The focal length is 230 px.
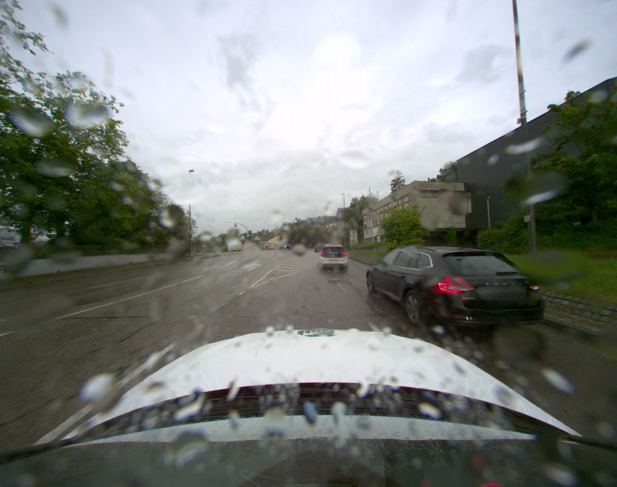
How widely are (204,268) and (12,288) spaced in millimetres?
7961

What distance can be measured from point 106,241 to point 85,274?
277 inches

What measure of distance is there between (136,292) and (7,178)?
12.3 metres

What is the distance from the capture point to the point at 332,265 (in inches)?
522

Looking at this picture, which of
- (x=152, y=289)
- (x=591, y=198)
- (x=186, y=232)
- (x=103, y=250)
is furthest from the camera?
(x=186, y=232)

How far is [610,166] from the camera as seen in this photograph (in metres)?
10.2

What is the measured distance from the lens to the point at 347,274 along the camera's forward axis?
11.7 meters

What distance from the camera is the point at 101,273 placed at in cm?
1341

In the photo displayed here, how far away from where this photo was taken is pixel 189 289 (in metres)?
8.14

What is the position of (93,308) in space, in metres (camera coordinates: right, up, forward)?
(-5.58, -1.67, 5.87)

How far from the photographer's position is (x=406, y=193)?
85.7 ft

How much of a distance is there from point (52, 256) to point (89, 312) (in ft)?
46.2

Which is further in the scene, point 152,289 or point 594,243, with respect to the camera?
point 594,243

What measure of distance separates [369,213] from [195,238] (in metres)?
26.1

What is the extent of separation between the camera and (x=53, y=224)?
1320cm

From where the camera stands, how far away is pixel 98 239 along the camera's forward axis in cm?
1833

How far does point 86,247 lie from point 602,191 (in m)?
28.5

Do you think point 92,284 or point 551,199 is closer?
point 92,284

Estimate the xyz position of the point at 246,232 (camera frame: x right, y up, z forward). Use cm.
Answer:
(-1594, 234, 5587)

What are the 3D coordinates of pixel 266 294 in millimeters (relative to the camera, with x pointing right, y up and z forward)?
(-1446, -1604, 7153)

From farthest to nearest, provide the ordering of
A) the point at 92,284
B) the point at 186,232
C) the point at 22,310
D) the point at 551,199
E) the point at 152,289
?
the point at 186,232 → the point at 551,199 → the point at 92,284 → the point at 152,289 → the point at 22,310

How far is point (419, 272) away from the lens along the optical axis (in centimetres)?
411

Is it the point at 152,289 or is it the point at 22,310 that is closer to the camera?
the point at 22,310
